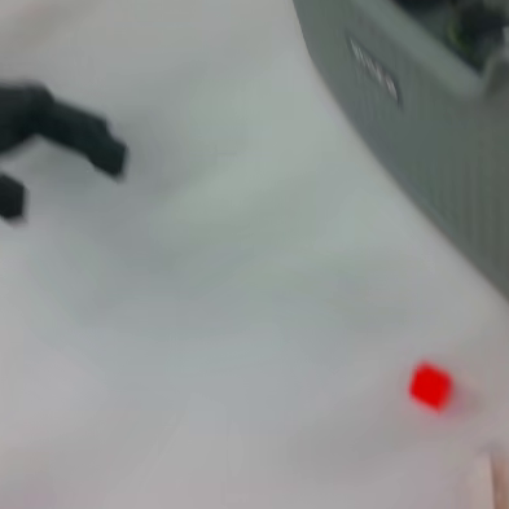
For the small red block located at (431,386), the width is 2.0 centimeters.
